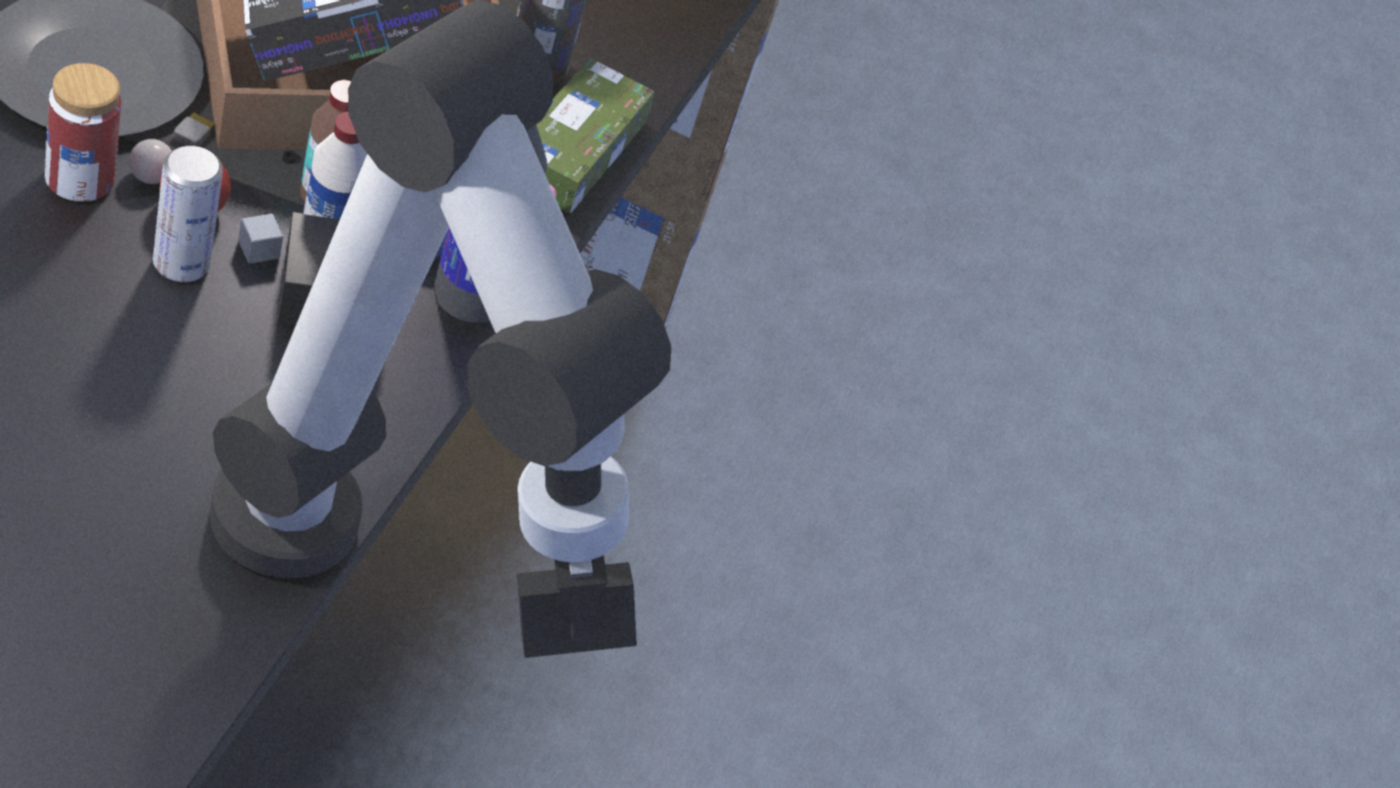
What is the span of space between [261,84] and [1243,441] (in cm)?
170.4

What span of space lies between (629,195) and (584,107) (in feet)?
2.088

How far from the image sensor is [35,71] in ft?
7.880

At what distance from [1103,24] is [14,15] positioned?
7.302 ft

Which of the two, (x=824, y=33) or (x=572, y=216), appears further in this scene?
(x=824, y=33)

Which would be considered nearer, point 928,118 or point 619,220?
point 619,220

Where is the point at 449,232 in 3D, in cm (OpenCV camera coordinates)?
(-23.7, -15.3, 227.7)

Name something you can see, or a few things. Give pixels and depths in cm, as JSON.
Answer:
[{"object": "box", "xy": [556, 618], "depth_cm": 189.8}, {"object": "can", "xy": [187, 213], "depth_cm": 220.0}]

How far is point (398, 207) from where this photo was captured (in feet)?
5.689

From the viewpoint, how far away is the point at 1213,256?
12.528 feet

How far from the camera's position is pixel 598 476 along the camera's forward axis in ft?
5.808

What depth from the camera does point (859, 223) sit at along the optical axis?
3.667 metres

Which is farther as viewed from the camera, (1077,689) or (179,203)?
(1077,689)

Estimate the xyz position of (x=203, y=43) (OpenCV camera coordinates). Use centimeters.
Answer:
(-51.3, -36.2, 248.9)

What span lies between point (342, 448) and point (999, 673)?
138.3 centimetres

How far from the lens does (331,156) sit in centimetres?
225.4

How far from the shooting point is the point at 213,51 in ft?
7.937

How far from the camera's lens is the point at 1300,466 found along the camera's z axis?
3.553 m
